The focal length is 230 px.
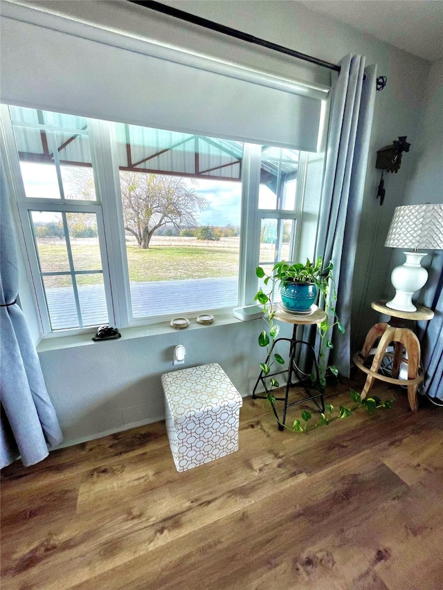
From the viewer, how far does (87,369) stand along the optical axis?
1297 millimetres

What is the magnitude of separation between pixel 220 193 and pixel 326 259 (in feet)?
2.78

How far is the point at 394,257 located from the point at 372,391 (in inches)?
44.7

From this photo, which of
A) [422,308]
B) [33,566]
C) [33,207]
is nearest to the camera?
[33,566]

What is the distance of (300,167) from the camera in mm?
1654

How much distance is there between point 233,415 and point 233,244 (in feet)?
3.52

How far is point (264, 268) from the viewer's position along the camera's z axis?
1746mm

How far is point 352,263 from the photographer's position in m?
1.63

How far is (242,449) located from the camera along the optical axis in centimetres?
135

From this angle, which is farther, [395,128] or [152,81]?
[395,128]

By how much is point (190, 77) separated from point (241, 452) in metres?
2.02

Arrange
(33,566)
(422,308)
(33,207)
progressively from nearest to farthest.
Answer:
(33,566) < (33,207) < (422,308)

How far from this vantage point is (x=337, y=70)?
1.36m

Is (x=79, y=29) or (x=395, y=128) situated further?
(x=395, y=128)

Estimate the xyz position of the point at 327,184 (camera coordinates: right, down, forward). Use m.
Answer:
(0.67, -0.70, 1.47)

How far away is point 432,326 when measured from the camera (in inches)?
65.6

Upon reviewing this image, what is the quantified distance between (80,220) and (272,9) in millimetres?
1494

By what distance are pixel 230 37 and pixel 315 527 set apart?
231 cm

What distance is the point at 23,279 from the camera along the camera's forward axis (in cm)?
116

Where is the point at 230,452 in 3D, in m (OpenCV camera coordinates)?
(0.05, 0.90, 1.32)

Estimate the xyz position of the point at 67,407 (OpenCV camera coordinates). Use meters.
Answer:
(-0.87, 0.64, 1.31)

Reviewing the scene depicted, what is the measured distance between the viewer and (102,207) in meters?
1.25

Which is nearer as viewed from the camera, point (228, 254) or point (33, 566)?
point (33, 566)
